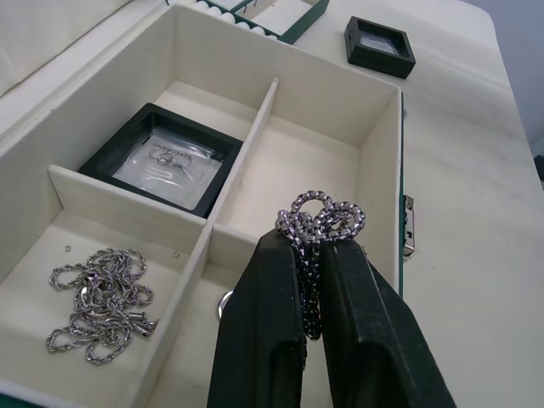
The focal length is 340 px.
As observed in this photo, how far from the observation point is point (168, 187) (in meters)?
0.185

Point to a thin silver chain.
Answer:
[319,223]

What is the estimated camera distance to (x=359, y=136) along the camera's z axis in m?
0.248

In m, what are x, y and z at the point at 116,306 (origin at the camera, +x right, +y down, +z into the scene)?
(-0.068, 0.044, 0.146)

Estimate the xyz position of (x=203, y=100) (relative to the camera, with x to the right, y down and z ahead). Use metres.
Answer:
(-0.049, -0.076, 0.243)

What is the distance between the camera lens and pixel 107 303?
146mm

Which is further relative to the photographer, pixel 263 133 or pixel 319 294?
pixel 263 133

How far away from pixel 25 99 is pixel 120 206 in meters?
0.059

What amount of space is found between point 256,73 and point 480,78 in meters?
0.316

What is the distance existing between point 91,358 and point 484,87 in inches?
17.87

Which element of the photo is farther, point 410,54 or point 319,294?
point 410,54

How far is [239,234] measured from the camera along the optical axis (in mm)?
151

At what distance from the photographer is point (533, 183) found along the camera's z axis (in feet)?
0.954

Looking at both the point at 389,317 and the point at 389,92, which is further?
the point at 389,92

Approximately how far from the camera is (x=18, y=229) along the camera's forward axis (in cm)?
13.8

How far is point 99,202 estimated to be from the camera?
15.3 cm

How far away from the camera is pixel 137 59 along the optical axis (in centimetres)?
19.2

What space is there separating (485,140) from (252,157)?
0.791 feet
